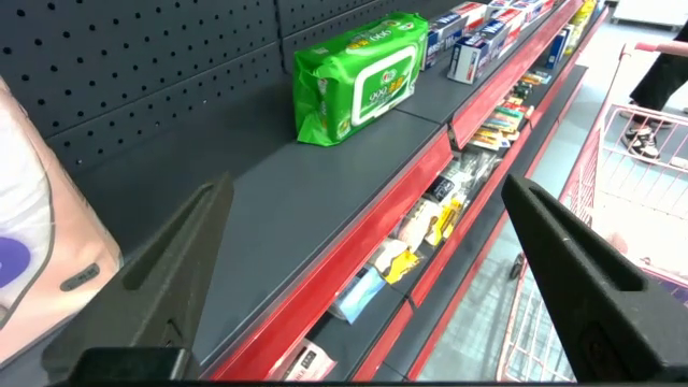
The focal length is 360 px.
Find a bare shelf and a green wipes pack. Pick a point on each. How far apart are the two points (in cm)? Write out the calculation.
Bare shelf: pixel (323, 188), depth: about 38.3 cm
Green wipes pack: pixel (356, 75), depth: about 38.9 cm
Difference in the image plane: about 12.9 cm
Depth difference = 38.9 - 38.3 = 0.6 cm
Total distance = sqrt(difference in the image plane^2 + depth difference^2) = sqrt(12.9^2 + 0.6^2) = 12.9 cm
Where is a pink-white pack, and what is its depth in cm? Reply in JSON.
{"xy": [43, 238], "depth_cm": 24.0}
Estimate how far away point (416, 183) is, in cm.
42.7
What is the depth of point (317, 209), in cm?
36.1
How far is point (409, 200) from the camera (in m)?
0.417
